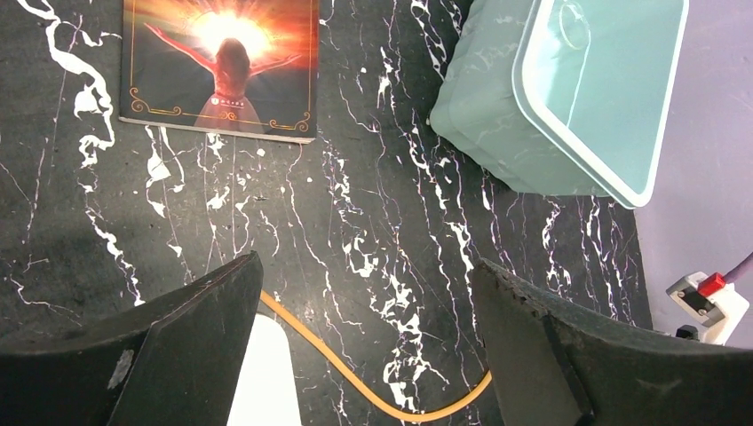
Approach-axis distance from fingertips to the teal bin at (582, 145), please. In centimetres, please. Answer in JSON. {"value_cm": 16.5}
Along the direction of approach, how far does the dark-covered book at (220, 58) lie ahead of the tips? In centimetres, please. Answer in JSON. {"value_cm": 20.5}
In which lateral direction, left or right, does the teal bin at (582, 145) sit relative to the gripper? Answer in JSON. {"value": "right"}
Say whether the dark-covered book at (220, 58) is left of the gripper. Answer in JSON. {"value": true}
